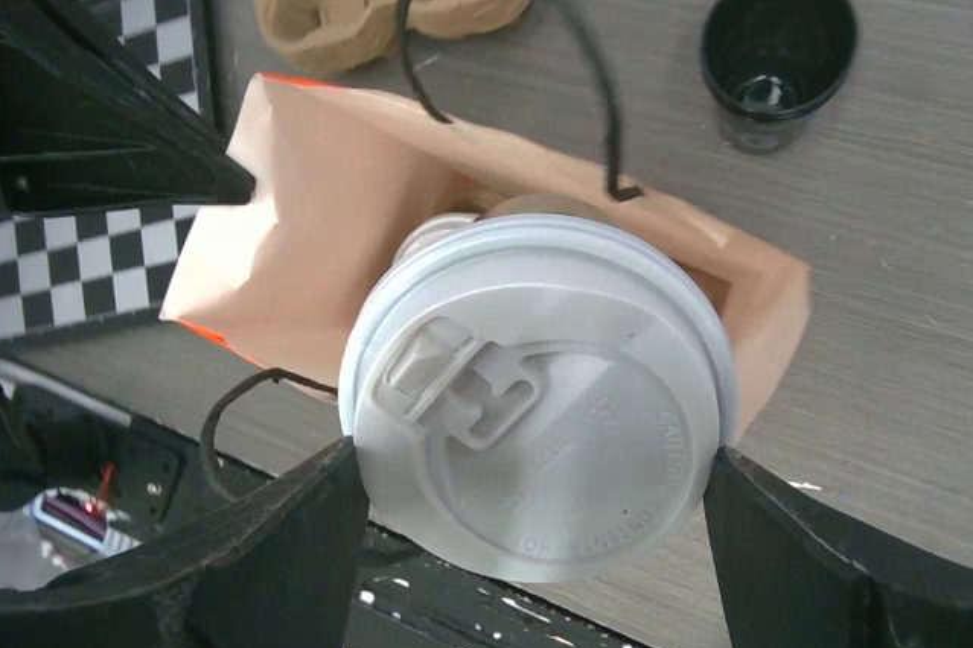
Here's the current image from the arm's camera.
Question: Give the horizontal offset in the image from the fingertips to the black cup at pixel x=780, y=43. Measure in centimeters. Digits only. Positive means right.
Answer: +15.6

Question: Please estimate how far the black cup at pixel x=780, y=43 lies ahead of the gripper tips along its pointing axis. Measure in centimeters. Digits only.
Answer: 36.0

Question: Could you estimate how far the white sip lid at pixel x=538, y=379 is from the fingertips of the gripper in centimeters? Digits only.
Answer: 2.5

